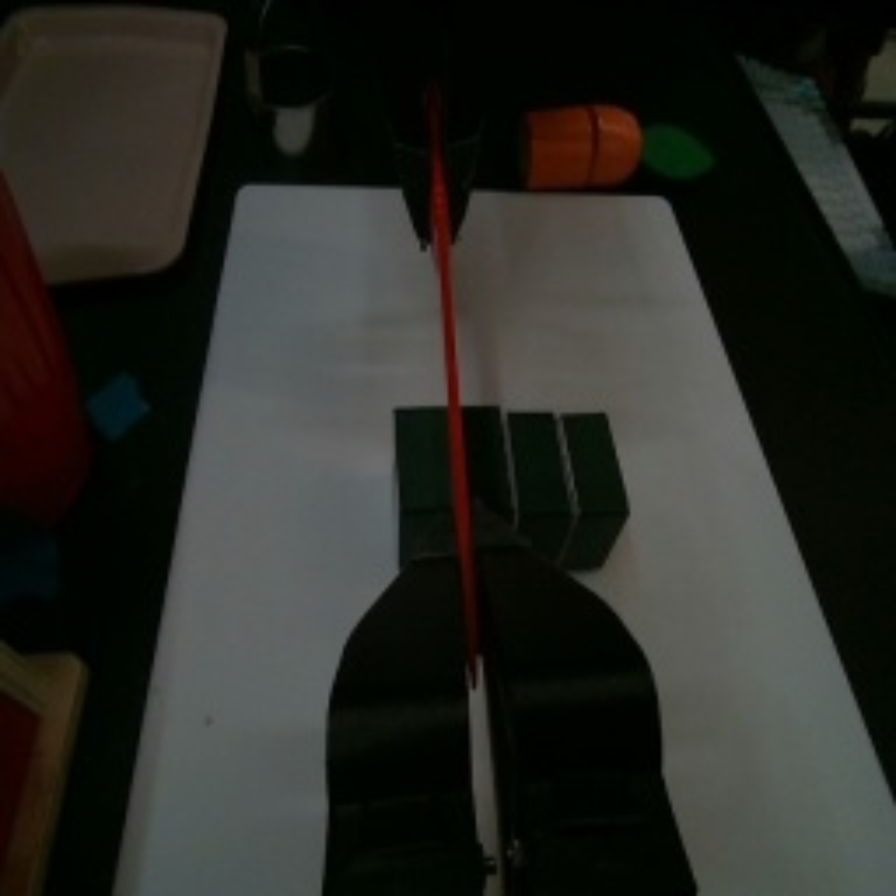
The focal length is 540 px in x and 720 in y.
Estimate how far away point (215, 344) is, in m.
0.276
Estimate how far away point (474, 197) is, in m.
0.345
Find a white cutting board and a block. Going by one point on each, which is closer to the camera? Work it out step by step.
White cutting board: at (327, 320), depth ≈ 28.8 cm
Block: at (596, 474), depth ≈ 20.7 cm
Depths: 20.7 < 28.8
Closer to the camera: block
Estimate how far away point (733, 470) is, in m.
0.258
